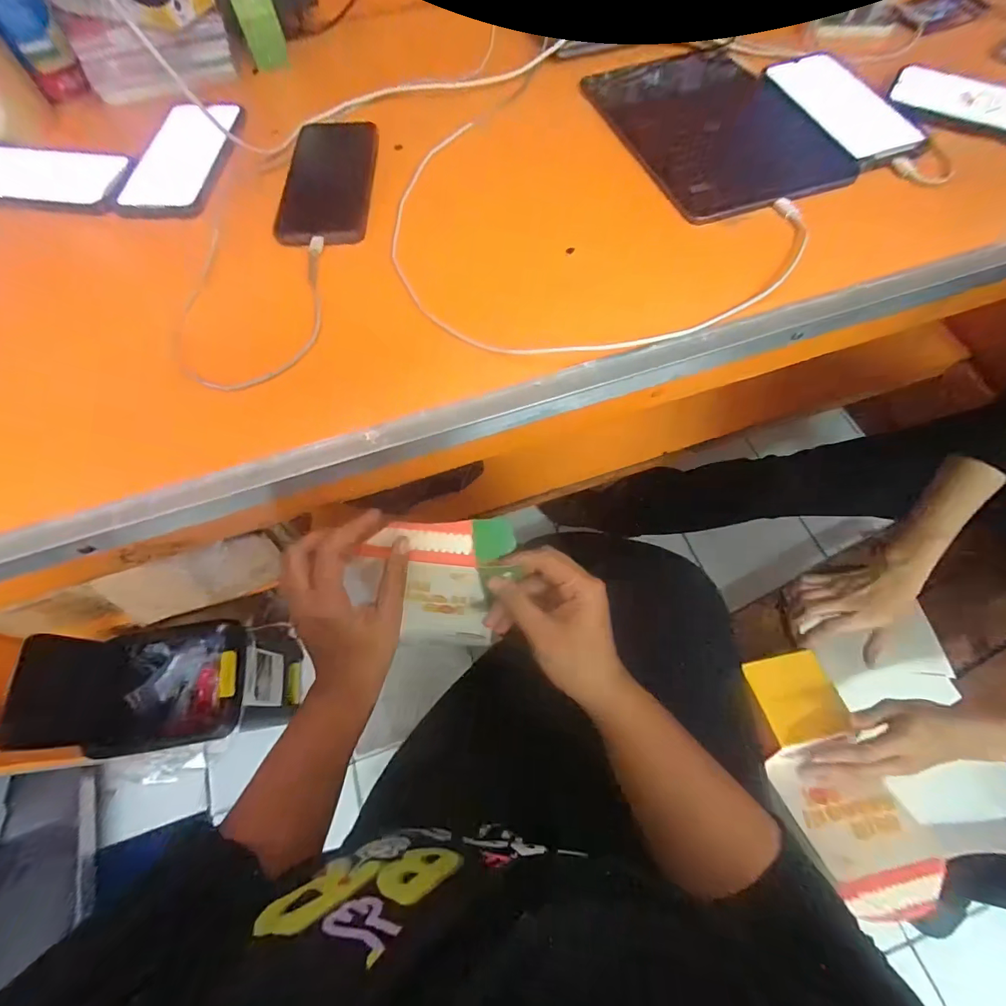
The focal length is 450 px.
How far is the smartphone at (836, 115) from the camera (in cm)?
42.2
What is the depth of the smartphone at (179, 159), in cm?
44.2
